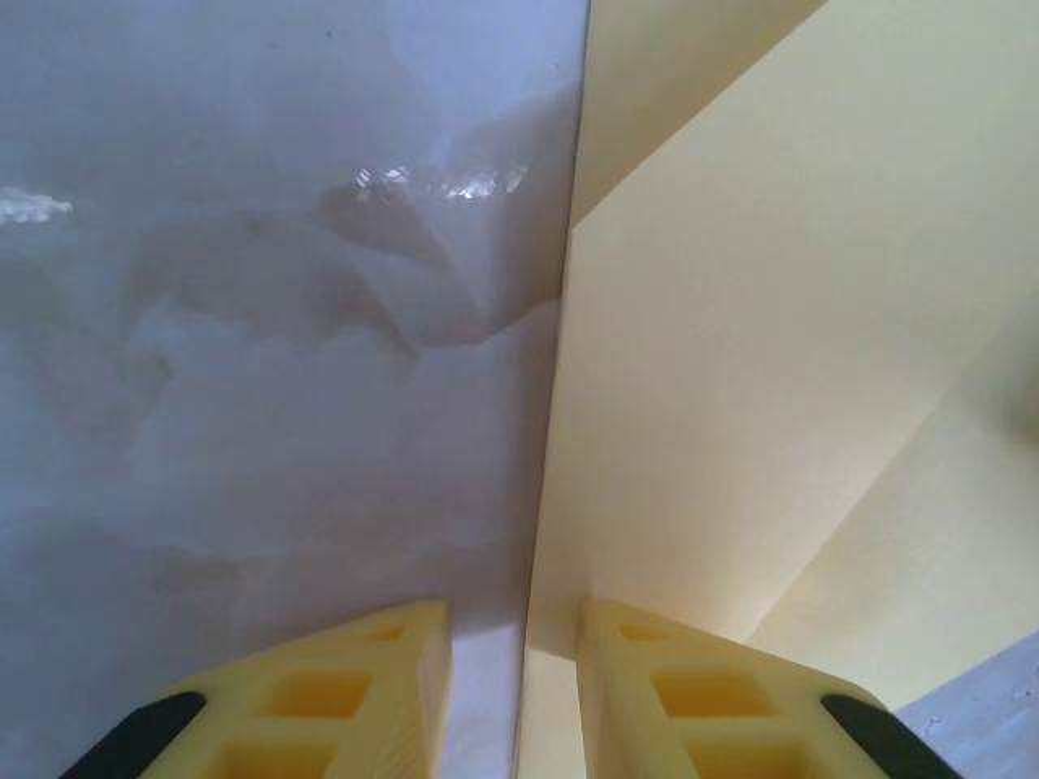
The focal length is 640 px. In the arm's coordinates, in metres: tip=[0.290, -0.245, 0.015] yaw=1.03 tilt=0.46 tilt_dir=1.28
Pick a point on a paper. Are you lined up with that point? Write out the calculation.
Paper: pixel (762, 327)
Where the gripper would land: (505, 615)
Offset right in the picture ≈ 0.042 m
Offset up in the picture ≈ 0.040 m
Picture right, in the arm's axes = (cos(yaw), sin(yaw)) = (cos(1.03), sin(1.03)) = (0.515, 0.857)
Picture up, in the arm's axes = (-sin(yaw), cos(yaw)) = (-0.857, 0.515)
Move = offset right × picture right + offset up × picture up = 0.042 × (0.515, 0.857) + 0.040 × (-0.857, 0.515) = (-0.013, 0.057) m
Target = tip + move = (0.290, -0.245) + (-0.013, 0.057) = (0.277, -0.188) m
Distance to move = √((-0.013)² + 0.057²) = 0.058 m
Lined up (within 0.02 m)? 0.058 ≥ 0.02, so no
